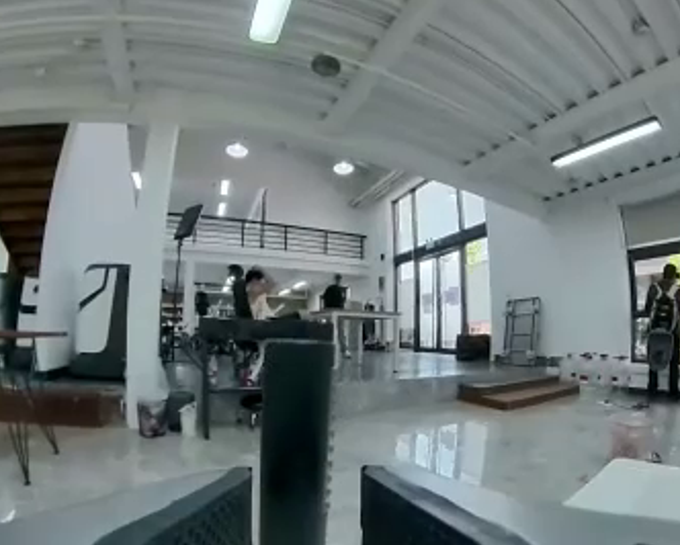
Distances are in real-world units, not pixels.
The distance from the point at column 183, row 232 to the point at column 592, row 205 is 5.56 meters.
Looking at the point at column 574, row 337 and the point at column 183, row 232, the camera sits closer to the point at column 183, row 232.
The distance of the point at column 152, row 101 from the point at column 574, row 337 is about 6.07 meters.
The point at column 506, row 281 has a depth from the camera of 5.26 meters.
